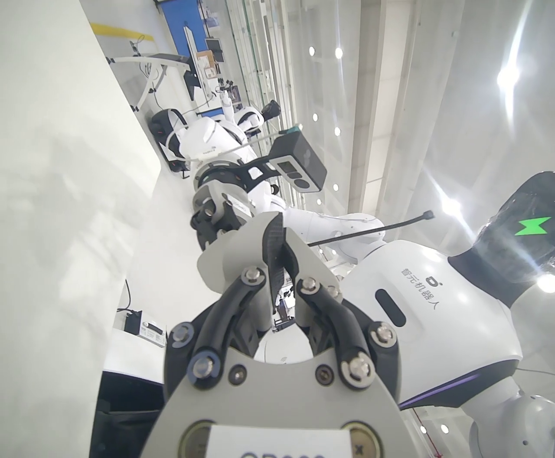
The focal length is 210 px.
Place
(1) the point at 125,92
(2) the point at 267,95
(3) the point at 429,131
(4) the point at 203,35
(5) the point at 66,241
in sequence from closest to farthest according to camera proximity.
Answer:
(5) the point at 66,241 < (1) the point at 125,92 < (3) the point at 429,131 < (4) the point at 203,35 < (2) the point at 267,95

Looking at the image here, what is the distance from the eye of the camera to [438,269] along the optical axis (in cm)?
36.4

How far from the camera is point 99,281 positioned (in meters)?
0.264

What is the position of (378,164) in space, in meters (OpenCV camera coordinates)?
(1.849, -1.245, 3.990)

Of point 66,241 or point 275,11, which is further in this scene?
point 275,11

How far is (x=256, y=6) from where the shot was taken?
4.159 meters

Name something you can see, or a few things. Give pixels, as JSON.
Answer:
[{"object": "zip tie", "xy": [367, 230]}]

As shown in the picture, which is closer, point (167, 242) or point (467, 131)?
point (167, 242)

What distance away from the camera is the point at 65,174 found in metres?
0.255

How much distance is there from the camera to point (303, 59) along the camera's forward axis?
15.117ft

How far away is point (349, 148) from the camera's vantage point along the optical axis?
440.7 cm

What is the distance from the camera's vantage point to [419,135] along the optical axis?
298.1 centimetres

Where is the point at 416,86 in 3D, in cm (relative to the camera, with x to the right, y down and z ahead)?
(183.6, -196.8, 272.2)

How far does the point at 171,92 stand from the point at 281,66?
304.6cm

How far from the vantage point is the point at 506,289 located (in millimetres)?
315

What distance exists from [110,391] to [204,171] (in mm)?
692

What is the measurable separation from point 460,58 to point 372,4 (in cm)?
162.8

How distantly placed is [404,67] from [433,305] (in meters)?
3.818
